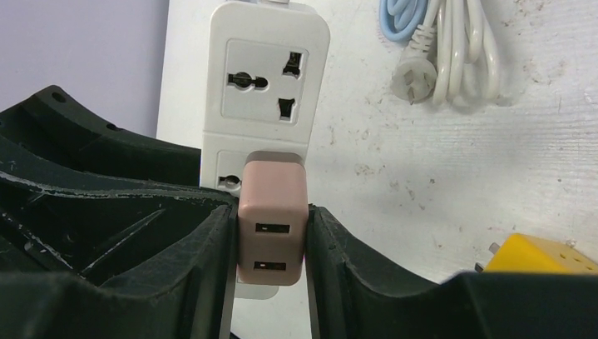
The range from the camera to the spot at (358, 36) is 351 millimetres.
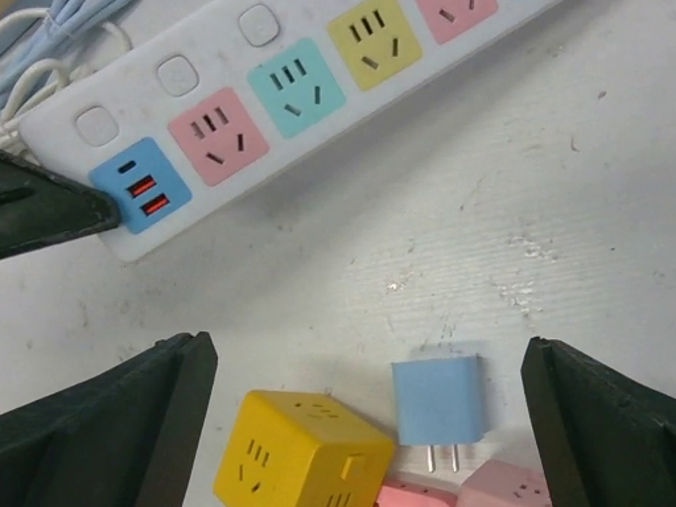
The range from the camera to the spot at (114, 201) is 266 millimetres.
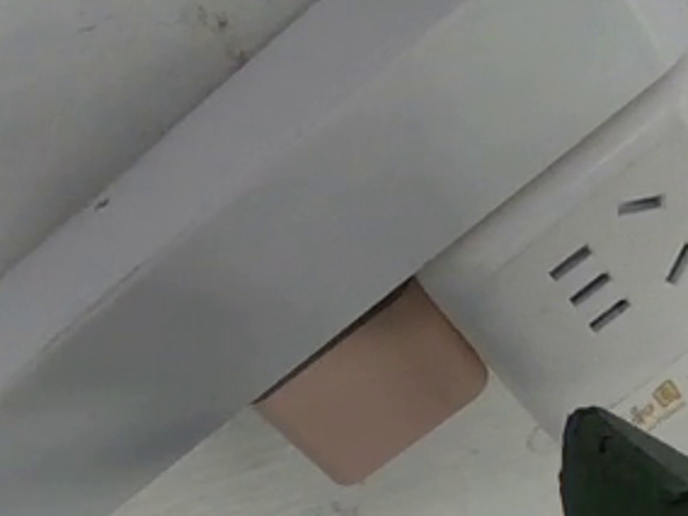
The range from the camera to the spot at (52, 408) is 169 millimetres.
